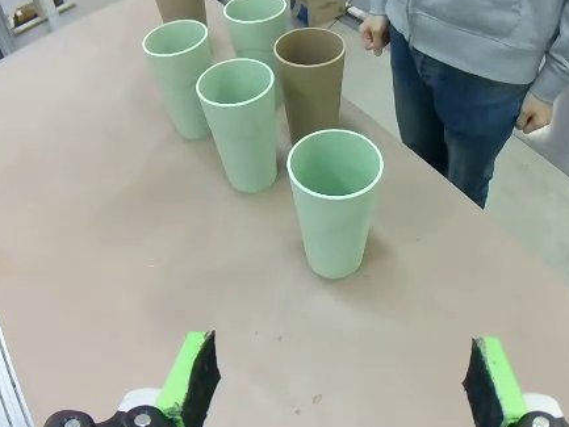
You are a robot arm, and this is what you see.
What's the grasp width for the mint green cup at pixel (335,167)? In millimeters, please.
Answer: 77 millimeters.
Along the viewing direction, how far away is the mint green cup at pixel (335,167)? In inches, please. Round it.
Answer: 19 inches.
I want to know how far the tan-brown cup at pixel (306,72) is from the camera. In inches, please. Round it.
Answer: 21 inches.
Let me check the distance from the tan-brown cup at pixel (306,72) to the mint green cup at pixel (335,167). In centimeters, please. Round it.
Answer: 13 centimeters.
